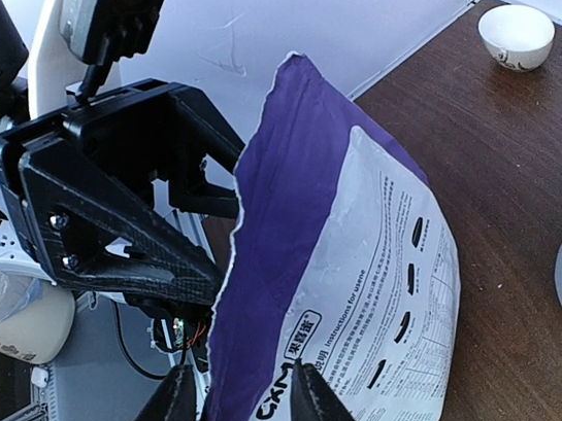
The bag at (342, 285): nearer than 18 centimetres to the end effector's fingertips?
Yep
